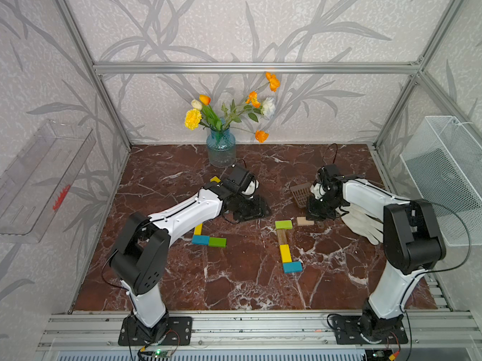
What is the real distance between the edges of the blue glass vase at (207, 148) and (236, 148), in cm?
11.7
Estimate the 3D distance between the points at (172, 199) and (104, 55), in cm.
58.2
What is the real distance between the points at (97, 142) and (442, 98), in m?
1.240
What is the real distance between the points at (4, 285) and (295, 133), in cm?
111.4
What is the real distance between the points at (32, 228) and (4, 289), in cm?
22.6
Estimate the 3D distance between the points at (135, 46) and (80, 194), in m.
0.556
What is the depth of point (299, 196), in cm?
105.1
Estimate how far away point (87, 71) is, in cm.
94.6
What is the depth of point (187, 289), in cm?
83.0
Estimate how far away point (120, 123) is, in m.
1.153
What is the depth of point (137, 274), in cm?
46.8
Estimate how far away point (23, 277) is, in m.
0.692
